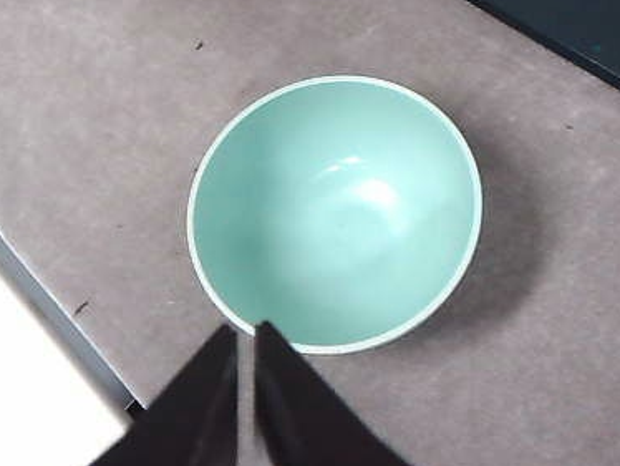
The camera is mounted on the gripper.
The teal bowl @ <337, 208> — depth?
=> Approx. 36.1 cm.
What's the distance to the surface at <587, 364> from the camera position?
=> Approx. 31.6 cm.
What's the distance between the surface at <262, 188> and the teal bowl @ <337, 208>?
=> Approx. 3.8 cm.
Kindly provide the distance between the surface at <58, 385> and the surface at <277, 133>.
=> Approx. 16.2 cm.
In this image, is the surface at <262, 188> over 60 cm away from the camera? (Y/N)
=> N.
